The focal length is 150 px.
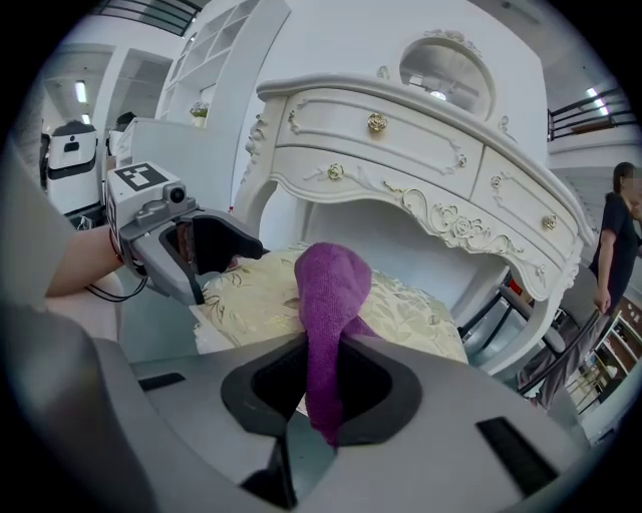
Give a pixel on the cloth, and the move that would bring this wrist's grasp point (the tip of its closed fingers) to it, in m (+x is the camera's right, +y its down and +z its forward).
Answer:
(331, 292), offset (0.012, -0.028, 0.000)

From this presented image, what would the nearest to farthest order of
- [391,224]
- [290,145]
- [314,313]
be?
[314,313]
[290,145]
[391,224]

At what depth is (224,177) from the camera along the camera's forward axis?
2.529ft

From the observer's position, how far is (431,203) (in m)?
0.225

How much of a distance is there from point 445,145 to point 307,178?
0.259m

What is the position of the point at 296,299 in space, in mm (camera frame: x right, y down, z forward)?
(-30, 45, 157)

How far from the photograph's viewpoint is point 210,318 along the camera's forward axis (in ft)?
0.406

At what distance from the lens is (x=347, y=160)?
0.234 m

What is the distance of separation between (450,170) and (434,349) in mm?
281

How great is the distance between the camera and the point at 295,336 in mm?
95

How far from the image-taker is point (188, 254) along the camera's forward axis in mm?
166

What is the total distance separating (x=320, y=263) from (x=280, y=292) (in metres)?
0.068

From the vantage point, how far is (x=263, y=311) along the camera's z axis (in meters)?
0.133

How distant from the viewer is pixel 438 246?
0.608 m

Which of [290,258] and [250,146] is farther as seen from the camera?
[250,146]

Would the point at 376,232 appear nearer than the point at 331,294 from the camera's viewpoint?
No

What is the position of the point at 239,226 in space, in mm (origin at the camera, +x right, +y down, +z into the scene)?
(-101, -36, 165)

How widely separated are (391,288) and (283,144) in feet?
1.119
